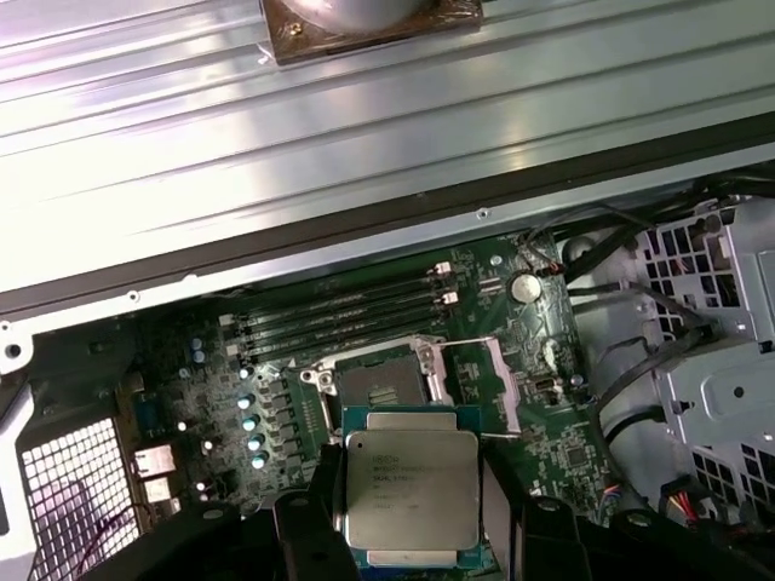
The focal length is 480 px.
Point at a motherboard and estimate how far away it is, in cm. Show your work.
Position in the image: (257, 374)
Endpoints: (183, 450), (583, 369)
Apparent size = √((583 − 183)² + (450 − 369)²) = 408 px
True size ≈ 28.1 cm
Distance from the camera = focal length × true size / apparent size = 480 × 28.1 / 408 = 33.1 cm
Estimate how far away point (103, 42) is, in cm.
35.9
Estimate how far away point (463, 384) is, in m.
0.333
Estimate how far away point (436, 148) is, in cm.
36.1
